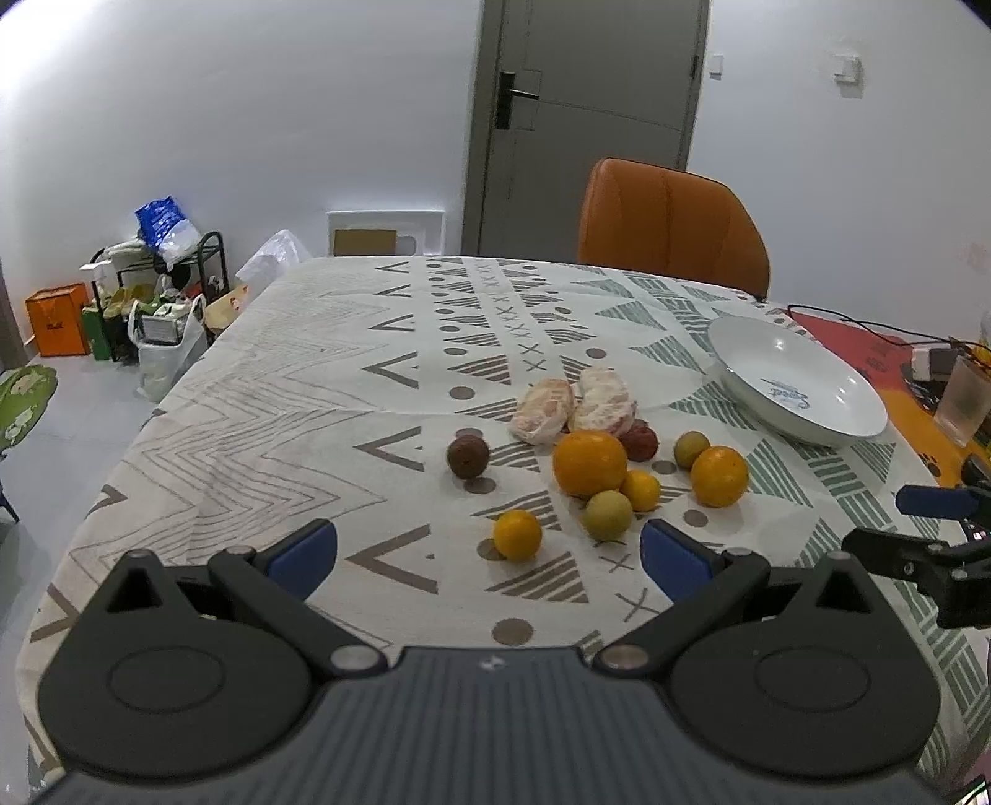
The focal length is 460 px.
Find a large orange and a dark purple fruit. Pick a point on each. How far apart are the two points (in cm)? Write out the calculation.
Large orange: pixel (589, 463), depth ~ 24.8 cm
Dark purple fruit: pixel (468, 456), depth ~ 26.4 cm
Gap across the image ~ 6.7 cm
Depth gap = 26.4 - 24.8 = 1.6 cm
Straight-line distance = sqrt(gap across the image**2 + depth gap**2) = sqrt(6.7**2 + 1.6**2) = 6.9 cm
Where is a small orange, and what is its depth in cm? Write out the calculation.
Position in the image: (518, 534)
Edge pixels: (491, 533), (542, 539)
Span in pixels = sqrt((542 - 491)**2 + (539 - 533)**2) = 51 px
Actual span ~ 2.5 cm
Distance from the camera = focal length * actual span / span in pixels = 460 * 2.5 / 51 = 22.5 cm
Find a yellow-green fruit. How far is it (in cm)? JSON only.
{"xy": [609, 516], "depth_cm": 23.3}
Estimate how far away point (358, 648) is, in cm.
6.1
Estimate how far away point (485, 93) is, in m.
1.395
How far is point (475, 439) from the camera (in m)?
0.268
